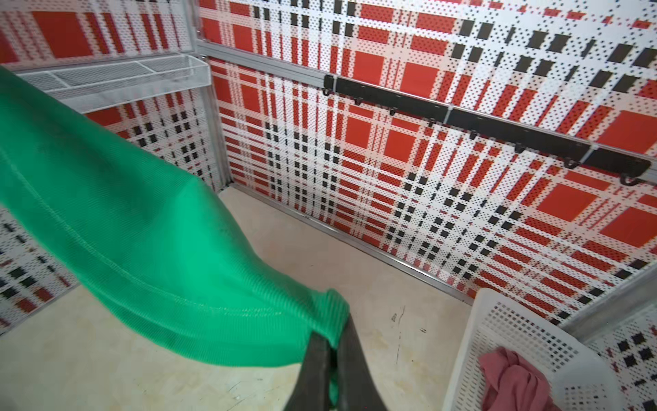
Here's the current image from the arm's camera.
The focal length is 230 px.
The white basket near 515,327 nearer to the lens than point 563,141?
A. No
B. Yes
A
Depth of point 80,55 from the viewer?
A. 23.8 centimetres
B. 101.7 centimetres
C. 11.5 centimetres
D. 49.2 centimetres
D
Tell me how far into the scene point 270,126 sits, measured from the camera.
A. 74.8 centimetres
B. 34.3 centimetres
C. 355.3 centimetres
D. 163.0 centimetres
A
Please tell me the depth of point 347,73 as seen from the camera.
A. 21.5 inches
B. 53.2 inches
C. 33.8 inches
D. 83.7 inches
A
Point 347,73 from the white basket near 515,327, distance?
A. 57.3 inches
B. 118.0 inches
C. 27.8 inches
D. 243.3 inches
C
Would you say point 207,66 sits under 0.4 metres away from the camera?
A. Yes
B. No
B
